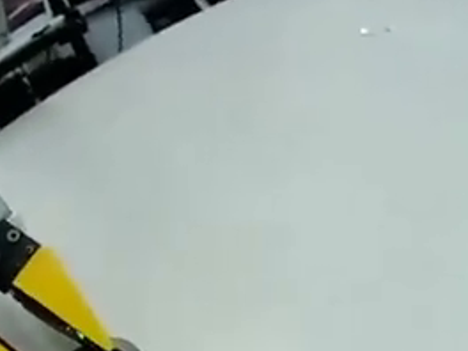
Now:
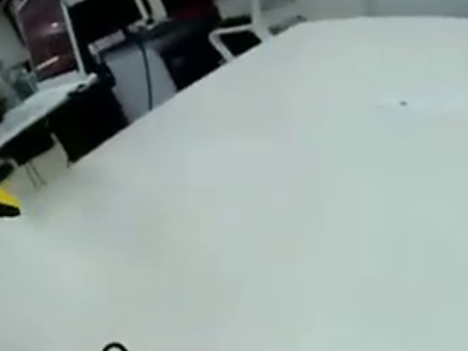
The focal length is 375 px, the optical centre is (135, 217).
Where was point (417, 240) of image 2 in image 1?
[413, 150]
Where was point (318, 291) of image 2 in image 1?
[291, 203]
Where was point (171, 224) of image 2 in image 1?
[126, 147]
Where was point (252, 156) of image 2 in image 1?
[222, 81]
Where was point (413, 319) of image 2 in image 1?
[417, 236]
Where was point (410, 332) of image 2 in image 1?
[413, 250]
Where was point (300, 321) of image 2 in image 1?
[268, 238]
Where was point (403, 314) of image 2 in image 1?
[402, 229]
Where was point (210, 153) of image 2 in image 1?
[177, 81]
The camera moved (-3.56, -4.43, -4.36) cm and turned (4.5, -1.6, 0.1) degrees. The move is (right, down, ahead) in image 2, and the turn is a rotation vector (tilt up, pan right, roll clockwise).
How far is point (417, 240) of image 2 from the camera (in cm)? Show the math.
Match in image 1: (413, 150)
Lens distortion: too large to triangulate
Depth ≈ 22.3 cm
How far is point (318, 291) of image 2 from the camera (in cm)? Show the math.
Match in image 1: (291, 203)
Lens distortion: too large to triangulate
Depth ≈ 23.7 cm
